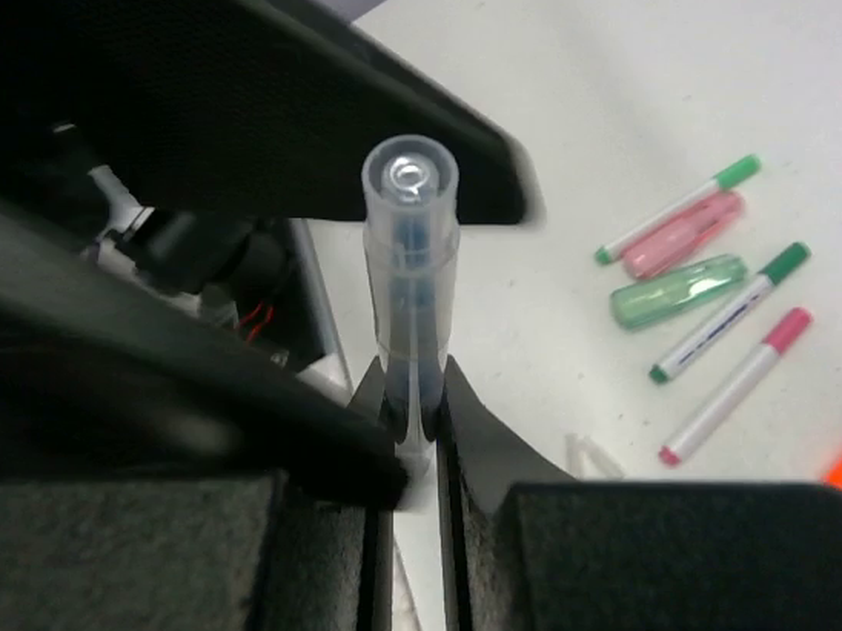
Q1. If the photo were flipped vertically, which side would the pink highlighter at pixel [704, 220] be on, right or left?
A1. Right

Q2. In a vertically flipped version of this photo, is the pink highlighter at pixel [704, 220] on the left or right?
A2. Right

